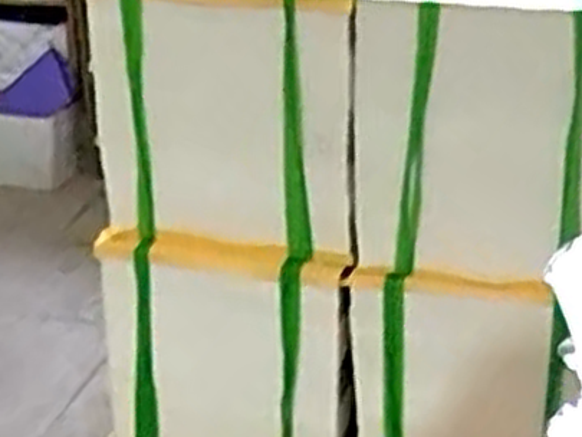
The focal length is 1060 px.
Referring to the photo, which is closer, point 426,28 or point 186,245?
point 426,28

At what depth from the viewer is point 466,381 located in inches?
58.86

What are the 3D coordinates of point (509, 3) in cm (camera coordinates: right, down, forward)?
(28.6, -28.1, 136.8)

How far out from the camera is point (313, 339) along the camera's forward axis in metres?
1.536

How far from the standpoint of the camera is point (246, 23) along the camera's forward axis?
147.8 cm

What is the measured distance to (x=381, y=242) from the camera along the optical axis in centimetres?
145.3

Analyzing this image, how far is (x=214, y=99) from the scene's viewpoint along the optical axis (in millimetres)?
1534

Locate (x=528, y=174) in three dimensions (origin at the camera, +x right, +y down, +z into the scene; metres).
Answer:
(0.316, -0.058, 1.396)

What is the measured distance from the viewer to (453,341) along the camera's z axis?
148.7cm

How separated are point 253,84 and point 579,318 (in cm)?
102.9

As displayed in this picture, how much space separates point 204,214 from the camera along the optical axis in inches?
61.27

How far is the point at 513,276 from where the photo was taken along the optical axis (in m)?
1.441

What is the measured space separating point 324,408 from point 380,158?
39.7 cm

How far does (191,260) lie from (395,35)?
0.441 m

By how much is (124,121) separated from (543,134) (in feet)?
1.907

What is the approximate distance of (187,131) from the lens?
1.561 meters

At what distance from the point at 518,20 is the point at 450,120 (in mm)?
176

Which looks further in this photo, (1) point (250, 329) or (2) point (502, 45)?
(1) point (250, 329)

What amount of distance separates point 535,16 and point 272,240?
49.2 cm

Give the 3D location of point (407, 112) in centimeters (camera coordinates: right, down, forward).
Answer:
(15.7, -14.3, 142.5)
